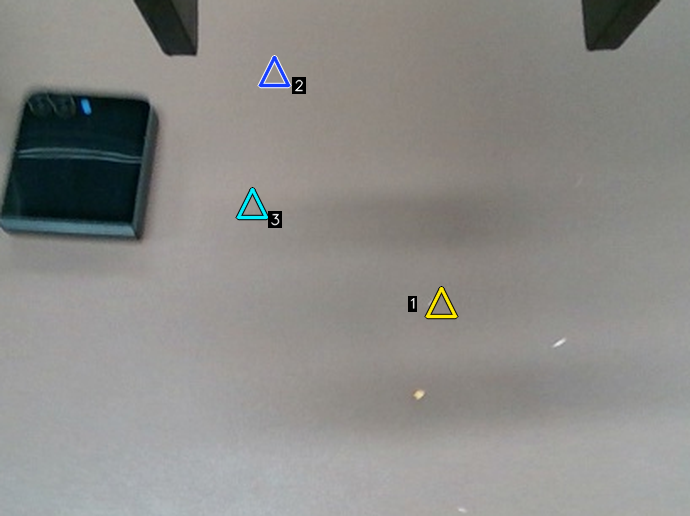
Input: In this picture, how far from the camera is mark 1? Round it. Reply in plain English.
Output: The camera is 35 cm from mark 1.
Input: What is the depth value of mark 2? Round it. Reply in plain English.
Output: I'd say 39 cm.
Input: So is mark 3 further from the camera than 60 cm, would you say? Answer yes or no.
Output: no
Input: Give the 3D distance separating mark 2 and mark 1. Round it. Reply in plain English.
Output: My estimate is 17 cm.
